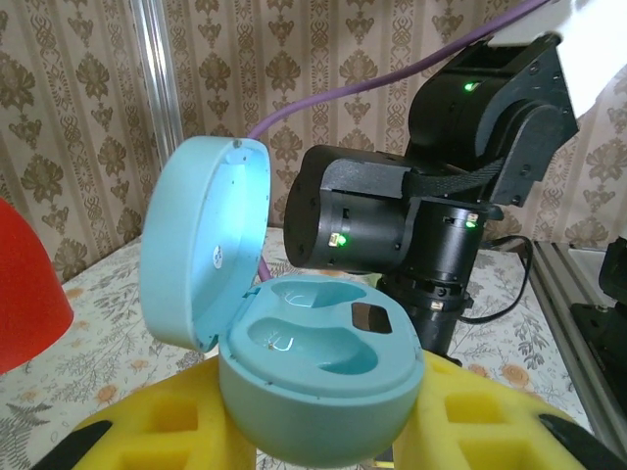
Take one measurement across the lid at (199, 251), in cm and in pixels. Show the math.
Physical size ≈ 3.9 cm
Opposite edges: (178, 345), (225, 138)
Size in pixels = sqrt((225 - 178)^2 + (345 - 138)^2) = 212 px
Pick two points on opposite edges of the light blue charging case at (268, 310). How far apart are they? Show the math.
Physical size ≈ 6.0 cm
Opposite edges: (158, 181), (384, 447)
Size in pixels = sqrt((384 - 158)^2 + (447 - 181)^2) = 349 px
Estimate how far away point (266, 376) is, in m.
0.061
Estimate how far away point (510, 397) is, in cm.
6.7
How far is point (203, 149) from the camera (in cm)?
6.9
